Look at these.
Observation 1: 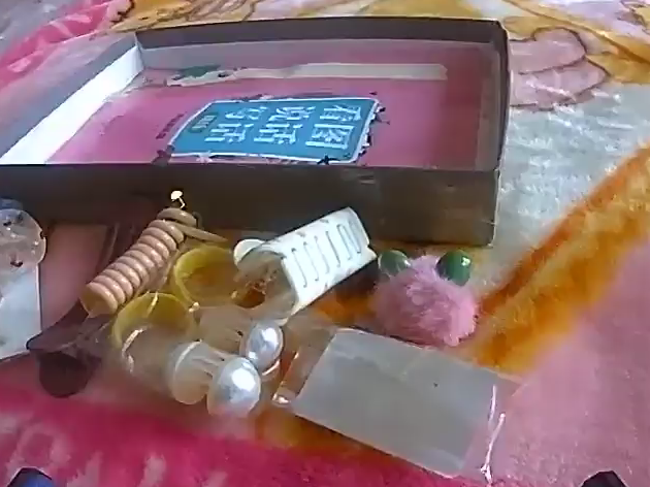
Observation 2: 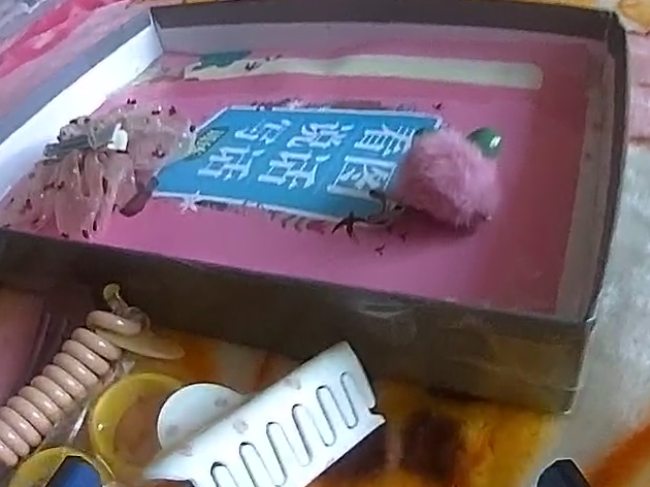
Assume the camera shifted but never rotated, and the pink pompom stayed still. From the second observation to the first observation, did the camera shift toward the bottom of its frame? No
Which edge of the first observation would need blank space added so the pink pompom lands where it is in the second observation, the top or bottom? Bottom
